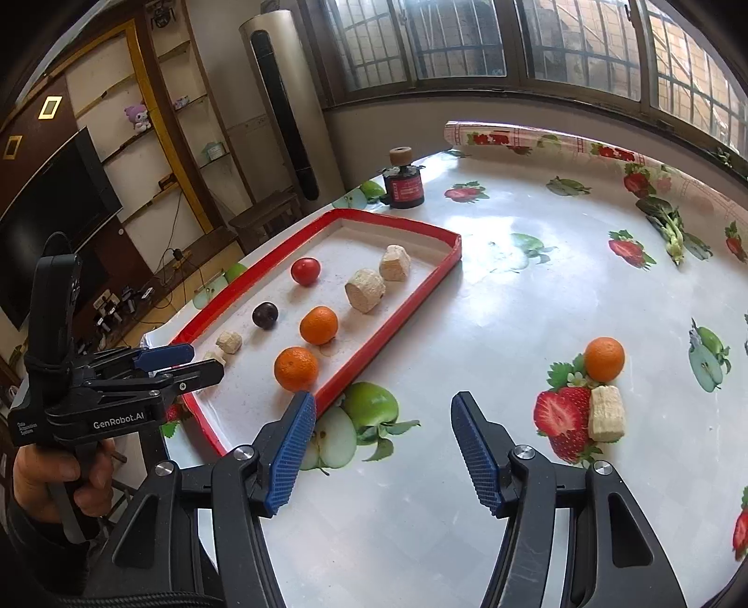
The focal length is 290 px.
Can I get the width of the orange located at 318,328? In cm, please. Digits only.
3.5
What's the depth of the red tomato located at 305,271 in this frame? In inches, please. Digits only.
12.1
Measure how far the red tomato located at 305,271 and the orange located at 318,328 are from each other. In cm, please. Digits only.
9.7
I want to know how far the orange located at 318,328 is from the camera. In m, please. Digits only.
0.239
